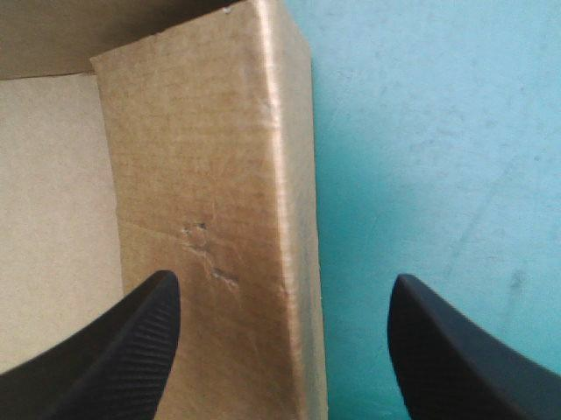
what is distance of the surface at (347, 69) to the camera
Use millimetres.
Approximately 204 mm.
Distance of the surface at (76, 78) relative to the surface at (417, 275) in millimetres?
Roughly 198 mm in a straight line.
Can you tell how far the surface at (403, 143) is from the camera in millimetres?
205 mm from the camera.
